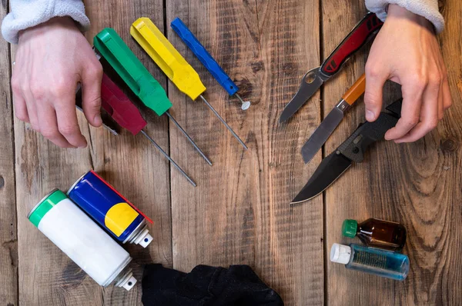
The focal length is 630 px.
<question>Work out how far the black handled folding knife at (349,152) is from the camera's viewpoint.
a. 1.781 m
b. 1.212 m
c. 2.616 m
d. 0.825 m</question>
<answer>d</answer>
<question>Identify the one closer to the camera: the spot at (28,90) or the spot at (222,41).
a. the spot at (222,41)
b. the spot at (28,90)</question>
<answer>b</answer>
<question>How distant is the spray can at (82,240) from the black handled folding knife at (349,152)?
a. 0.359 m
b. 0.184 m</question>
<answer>a</answer>
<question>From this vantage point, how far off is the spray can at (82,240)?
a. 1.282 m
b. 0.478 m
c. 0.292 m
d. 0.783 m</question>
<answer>d</answer>
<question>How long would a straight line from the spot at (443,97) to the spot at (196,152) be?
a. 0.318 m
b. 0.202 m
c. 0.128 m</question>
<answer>a</answer>
